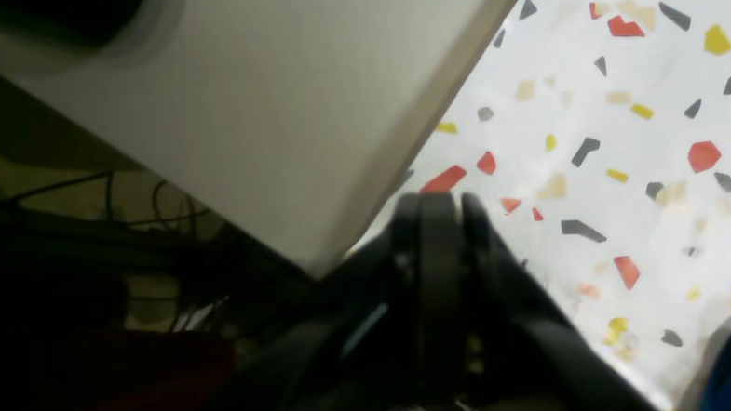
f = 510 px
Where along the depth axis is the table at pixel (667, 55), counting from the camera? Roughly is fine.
Approx. 0.21 m
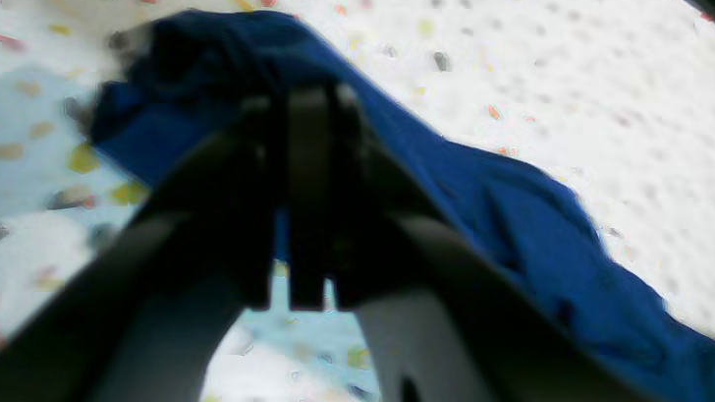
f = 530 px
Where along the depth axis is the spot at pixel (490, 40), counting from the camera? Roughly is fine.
Approx. 0.36 m
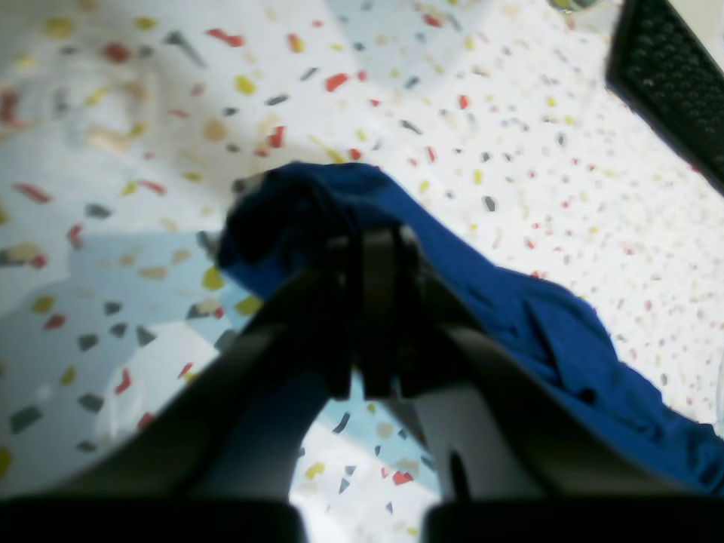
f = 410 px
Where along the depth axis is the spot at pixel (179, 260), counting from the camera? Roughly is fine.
Approx. 0.22 m
